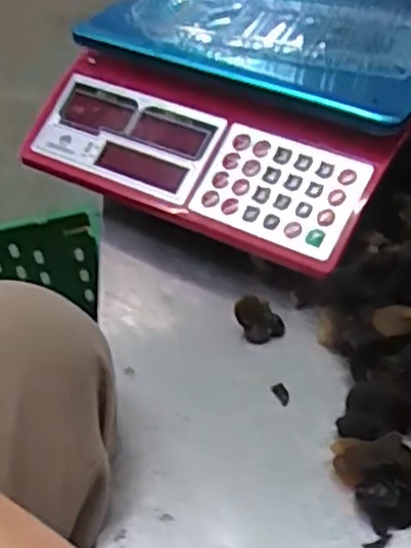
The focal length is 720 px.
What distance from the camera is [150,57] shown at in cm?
58.4

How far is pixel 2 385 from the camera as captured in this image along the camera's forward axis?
1.175 feet

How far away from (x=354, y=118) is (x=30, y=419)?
0.977 feet

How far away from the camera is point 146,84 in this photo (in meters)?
0.59

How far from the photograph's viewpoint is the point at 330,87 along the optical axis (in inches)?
20.98

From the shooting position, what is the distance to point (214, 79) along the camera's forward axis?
0.56 meters

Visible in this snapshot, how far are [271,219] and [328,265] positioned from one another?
0.06 meters

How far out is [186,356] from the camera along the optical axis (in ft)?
1.63

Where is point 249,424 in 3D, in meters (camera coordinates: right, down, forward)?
(0.028, 0.094, 0.440)

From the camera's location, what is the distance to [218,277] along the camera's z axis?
54.8 cm

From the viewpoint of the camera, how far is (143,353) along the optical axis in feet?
1.63

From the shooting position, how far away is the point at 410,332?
0.45 metres

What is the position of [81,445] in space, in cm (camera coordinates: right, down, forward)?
(-6.6, 9.1, 37.7)

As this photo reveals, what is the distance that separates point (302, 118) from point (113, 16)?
0.580ft

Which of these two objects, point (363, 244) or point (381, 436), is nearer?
point (381, 436)

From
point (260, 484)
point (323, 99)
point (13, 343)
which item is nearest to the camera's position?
point (13, 343)

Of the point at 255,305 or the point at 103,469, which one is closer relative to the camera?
the point at 103,469

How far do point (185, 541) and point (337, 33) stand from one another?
400 mm

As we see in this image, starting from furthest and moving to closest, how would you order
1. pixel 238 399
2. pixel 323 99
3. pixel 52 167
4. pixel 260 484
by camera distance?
pixel 52 167
pixel 323 99
pixel 238 399
pixel 260 484

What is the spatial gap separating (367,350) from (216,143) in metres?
0.20

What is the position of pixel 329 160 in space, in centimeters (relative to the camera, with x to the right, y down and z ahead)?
(8.9, -8.1, 51.6)

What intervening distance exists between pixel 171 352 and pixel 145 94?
0.22m

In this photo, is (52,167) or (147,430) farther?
(52,167)
